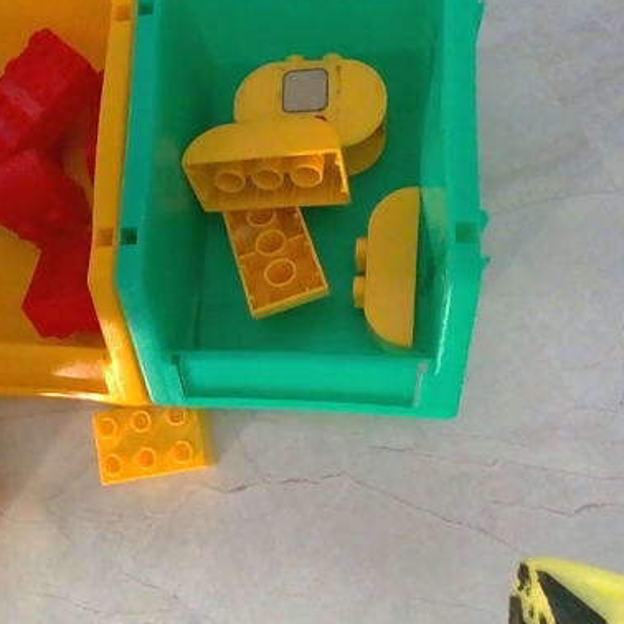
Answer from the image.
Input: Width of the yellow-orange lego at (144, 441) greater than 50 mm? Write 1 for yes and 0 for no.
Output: 0
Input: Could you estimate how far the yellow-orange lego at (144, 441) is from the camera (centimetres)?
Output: 28 cm
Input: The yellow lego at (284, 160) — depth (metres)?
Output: 0.26 m
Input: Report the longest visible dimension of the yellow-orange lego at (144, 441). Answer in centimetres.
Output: 5 cm
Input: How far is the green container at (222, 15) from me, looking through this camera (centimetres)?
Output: 27 cm
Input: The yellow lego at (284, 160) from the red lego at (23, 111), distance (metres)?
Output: 0.12 m
